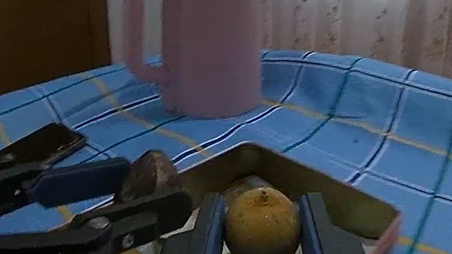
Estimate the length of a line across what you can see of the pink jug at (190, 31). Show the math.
True size ≈ 16.8 cm
Edges: (124, 31), (261, 31)
Size in the image = 261 - 124 = 137 px
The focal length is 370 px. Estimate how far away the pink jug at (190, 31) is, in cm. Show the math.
Depth = focal length · true size / size in the image = 370 · 16.8 / 137 = 45.4 cm
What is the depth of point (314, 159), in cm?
37.0
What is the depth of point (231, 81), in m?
0.46
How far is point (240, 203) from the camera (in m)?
0.11
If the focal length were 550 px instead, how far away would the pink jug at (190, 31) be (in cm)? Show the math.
Depth = focal length · true size / size in the image = 550 · 16.8 / 137 = 67.4 cm
